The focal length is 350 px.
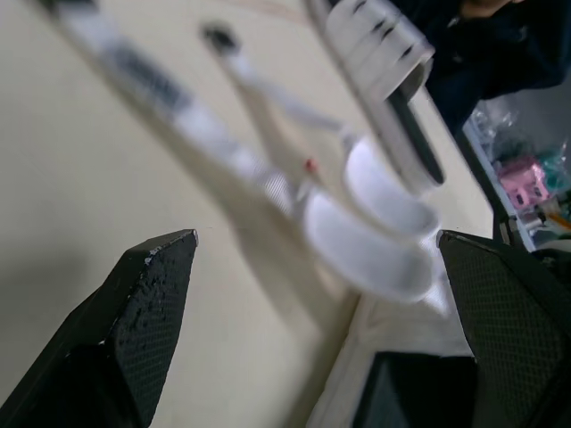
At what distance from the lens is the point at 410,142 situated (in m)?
0.352

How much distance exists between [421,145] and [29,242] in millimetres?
365

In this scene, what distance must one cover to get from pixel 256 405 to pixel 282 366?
2.0 centimetres

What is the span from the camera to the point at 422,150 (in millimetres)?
369

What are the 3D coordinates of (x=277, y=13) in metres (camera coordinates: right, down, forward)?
(-0.008, -0.160, 0.277)

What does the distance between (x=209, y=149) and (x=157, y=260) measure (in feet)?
0.275

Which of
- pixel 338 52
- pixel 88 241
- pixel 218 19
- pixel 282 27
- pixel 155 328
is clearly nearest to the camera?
pixel 155 328

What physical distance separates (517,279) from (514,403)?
0.025 metres

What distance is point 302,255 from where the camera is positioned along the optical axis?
0.168 metres

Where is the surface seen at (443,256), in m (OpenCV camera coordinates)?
(0.045, 0.012, 0.101)

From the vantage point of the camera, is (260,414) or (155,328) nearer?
(155,328)

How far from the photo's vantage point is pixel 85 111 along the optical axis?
0.116 metres

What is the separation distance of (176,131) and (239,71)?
0.076 metres

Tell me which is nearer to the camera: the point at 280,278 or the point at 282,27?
the point at 280,278

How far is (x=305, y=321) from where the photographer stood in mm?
153

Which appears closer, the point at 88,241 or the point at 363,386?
the point at 88,241

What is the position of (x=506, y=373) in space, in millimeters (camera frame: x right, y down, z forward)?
(45, 33, 72)

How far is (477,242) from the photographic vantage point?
8.4 centimetres

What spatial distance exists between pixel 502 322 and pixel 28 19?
162 mm

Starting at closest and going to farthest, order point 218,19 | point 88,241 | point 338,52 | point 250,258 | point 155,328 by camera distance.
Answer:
point 155,328, point 88,241, point 250,258, point 218,19, point 338,52

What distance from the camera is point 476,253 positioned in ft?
0.273

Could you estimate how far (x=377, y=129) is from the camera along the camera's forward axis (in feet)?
1.166

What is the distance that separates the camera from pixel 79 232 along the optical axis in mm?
98
